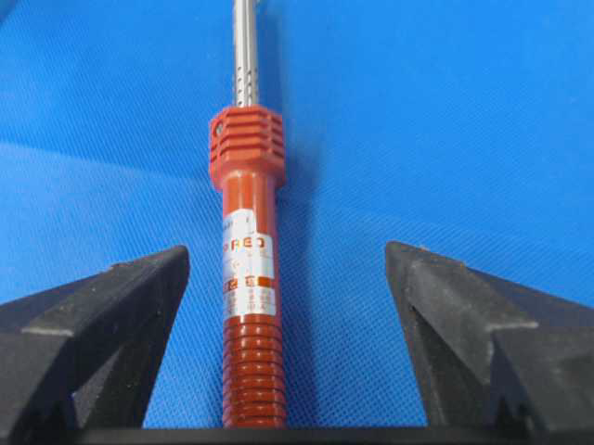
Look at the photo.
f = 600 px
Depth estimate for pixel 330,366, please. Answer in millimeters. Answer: Pixel 330,366 sits about 179 millimeters away.
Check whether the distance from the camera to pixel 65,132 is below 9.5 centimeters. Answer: No.
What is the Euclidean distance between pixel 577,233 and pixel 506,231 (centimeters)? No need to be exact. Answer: 2 centimeters or so.
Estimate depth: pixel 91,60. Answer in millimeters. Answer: I'd estimate 252 millimeters.
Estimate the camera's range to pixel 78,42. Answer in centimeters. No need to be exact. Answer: 26 centimeters from the camera.
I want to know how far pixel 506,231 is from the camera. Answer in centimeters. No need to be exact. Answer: Depth: 20 centimeters.
